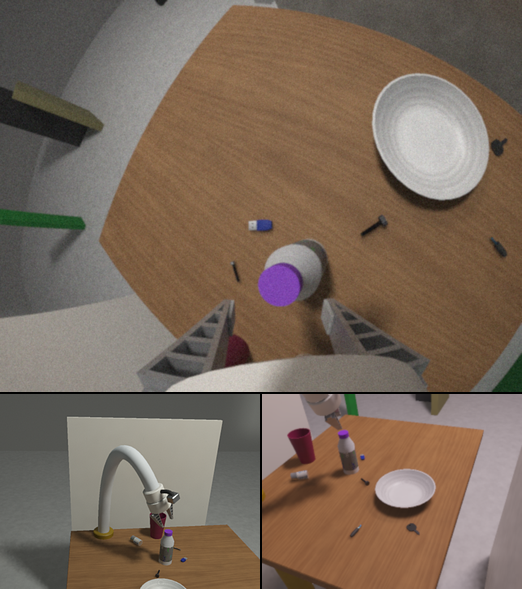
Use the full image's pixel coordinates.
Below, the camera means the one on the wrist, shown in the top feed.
Input: From the camera, how far is the bottle @ (288,278)? Answer in cm.
Output: about 14.8 centimeters
Input: Compare the spot at (247,90) with the bolt @ (376,224): which one is closer to the camera?
Output: the bolt @ (376,224)
Input: Depth difference? the spot at (327,63) vs. the spot at (473,159). Answer in cm.
Output: about 10.0 centimeters
Input: Can you estimate how far the bottle @ (288,278) is from the spot at (130,390)? Answer in cm.
Output: about 54.4 centimeters
Input: Along the viewing direction, how far away is the bowl @ (431,135)? Answer in cm.
Output: about 23.1 centimeters
